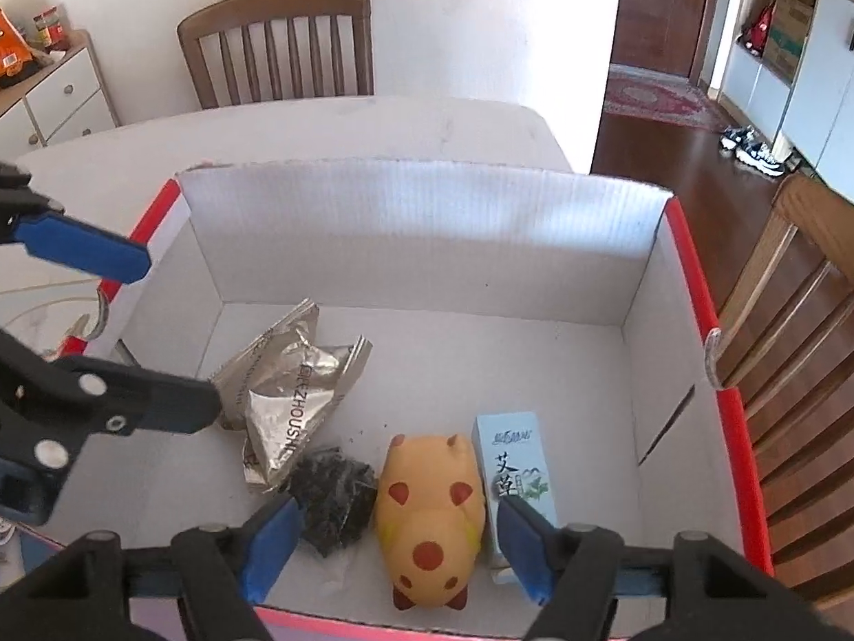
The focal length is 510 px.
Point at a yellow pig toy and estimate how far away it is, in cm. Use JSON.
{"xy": [429, 515], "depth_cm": 20.4}
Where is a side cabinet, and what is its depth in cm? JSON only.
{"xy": [60, 102], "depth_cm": 88.3}
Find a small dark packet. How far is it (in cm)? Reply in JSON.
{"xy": [336, 501], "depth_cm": 23.3}
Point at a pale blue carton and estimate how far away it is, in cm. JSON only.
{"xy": [511, 460], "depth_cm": 23.3}
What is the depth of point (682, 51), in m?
2.126
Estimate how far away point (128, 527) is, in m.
0.245
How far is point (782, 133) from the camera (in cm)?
166.6
